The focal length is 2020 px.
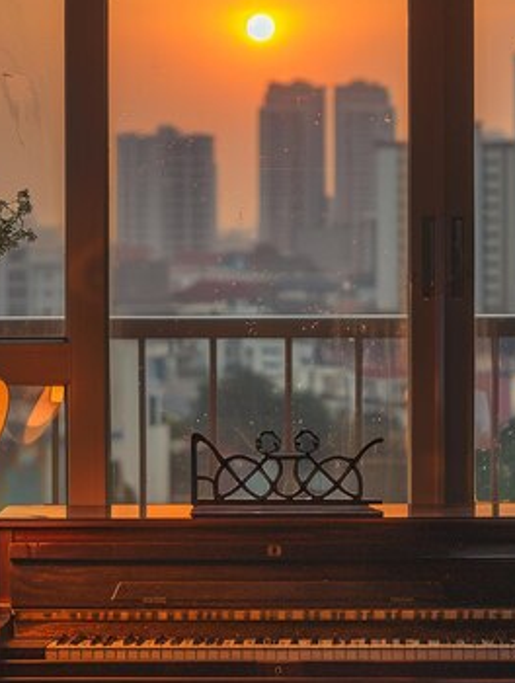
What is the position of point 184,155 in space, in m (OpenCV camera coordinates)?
(-0.17, -0.42, 4.65)

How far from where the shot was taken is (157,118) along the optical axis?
465 centimetres

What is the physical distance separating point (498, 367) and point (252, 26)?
0.97 meters

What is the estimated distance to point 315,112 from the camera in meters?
4.66

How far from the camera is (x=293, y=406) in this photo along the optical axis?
4666 mm

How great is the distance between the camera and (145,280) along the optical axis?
4.65m

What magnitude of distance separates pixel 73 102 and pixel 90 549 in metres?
1.09

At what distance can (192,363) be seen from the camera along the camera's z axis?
467cm

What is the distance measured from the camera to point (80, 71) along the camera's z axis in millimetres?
4596

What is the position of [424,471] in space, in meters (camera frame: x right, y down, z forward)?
(0.38, 0.29, 4.58)

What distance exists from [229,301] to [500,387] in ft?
2.14

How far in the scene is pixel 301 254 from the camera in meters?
4.64

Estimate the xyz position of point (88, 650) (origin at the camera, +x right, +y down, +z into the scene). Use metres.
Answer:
(-0.33, 0.60, 3.94)

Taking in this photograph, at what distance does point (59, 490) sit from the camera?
469 centimetres

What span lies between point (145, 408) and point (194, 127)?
0.65m

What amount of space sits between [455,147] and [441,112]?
8cm

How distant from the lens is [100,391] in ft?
15.1

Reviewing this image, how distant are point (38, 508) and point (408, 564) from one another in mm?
833
